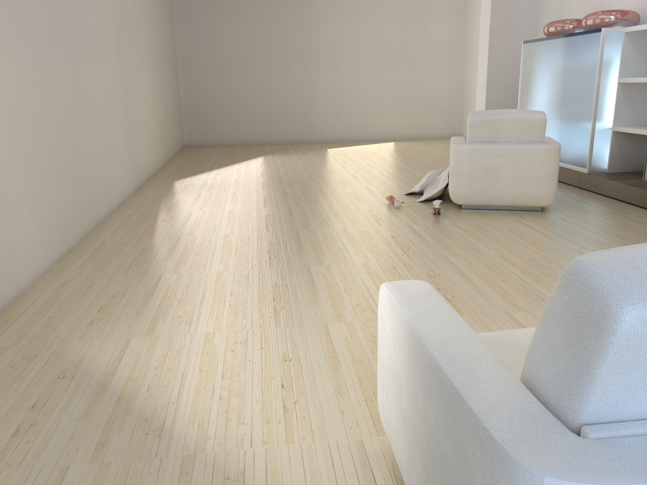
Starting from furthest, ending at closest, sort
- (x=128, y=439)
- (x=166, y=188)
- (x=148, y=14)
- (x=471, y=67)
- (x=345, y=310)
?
1. (x=471, y=67)
2. (x=148, y=14)
3. (x=166, y=188)
4. (x=345, y=310)
5. (x=128, y=439)

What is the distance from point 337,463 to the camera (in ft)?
5.52

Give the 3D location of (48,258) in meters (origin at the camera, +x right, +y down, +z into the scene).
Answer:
(-1.75, 0.10, 3.56)

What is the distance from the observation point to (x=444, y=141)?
10708 mm

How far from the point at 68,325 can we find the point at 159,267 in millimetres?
899

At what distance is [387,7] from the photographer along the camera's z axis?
10.4 m

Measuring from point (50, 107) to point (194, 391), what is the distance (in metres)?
2.57

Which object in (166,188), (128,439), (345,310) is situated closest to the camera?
(128,439)

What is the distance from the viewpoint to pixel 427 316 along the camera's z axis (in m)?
1.30

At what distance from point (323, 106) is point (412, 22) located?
2279 mm

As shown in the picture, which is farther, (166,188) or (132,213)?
(166,188)

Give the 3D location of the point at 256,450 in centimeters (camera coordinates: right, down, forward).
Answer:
(-21, 65, 175)

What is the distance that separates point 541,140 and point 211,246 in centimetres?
286

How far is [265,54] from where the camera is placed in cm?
1039

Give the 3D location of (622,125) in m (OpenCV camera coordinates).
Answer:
(3.00, -1.17, 5.62)

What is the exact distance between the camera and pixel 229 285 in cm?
320

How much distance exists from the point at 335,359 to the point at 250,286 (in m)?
1.01

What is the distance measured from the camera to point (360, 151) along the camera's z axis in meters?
9.31

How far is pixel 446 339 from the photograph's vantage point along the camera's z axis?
118cm

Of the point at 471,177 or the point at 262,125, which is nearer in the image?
the point at 471,177

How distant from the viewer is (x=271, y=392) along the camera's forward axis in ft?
6.82

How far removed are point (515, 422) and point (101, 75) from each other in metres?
5.06

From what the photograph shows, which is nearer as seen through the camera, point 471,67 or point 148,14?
point 148,14
